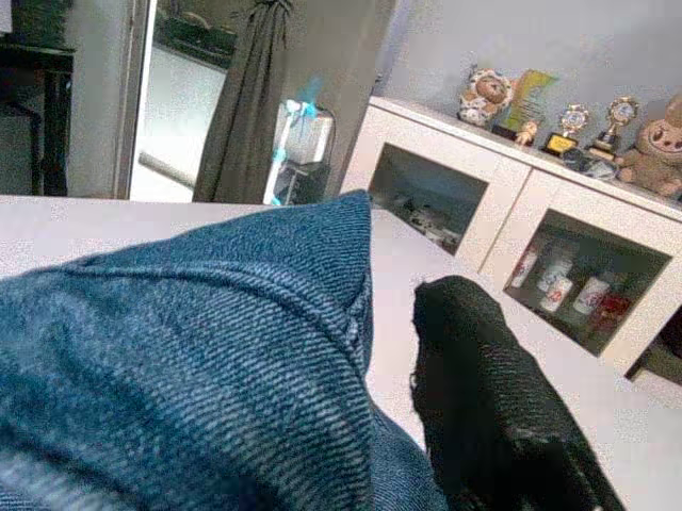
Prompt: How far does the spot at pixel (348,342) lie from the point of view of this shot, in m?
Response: ~0.065 meters.

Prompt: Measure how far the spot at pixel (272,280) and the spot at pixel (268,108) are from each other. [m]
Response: ~1.319 meters.

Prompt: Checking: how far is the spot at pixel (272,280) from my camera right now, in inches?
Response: ~2.6 inches.

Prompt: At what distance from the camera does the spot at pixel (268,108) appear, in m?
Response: ~1.293 meters.

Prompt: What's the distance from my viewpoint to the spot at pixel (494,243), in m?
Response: ~0.899 meters.

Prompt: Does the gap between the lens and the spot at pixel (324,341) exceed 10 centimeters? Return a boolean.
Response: False

